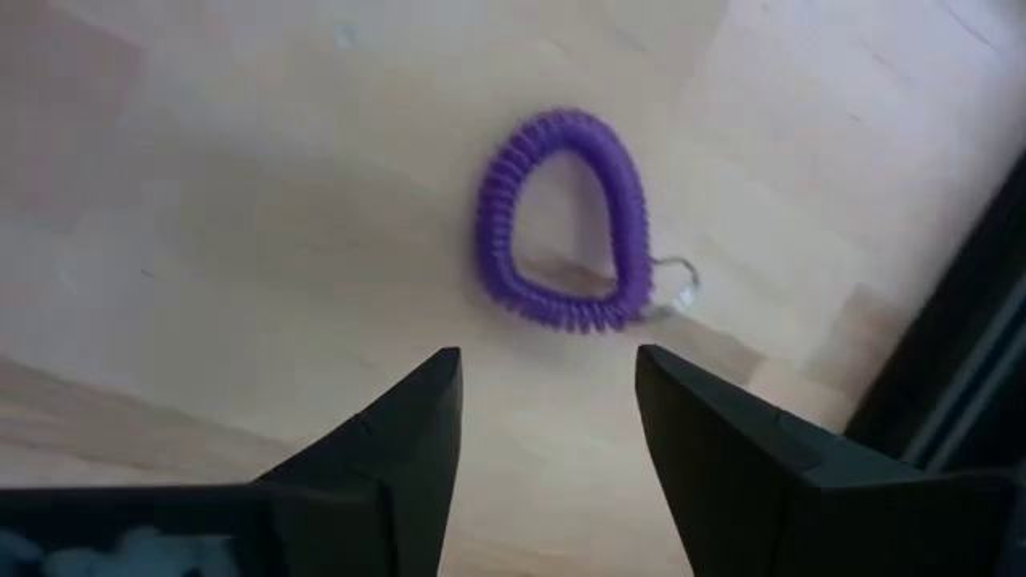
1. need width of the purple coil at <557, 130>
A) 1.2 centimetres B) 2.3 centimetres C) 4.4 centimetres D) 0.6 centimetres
C) 4.4 centimetres
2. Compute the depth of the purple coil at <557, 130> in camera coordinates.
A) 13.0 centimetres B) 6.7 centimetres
A) 13.0 centimetres
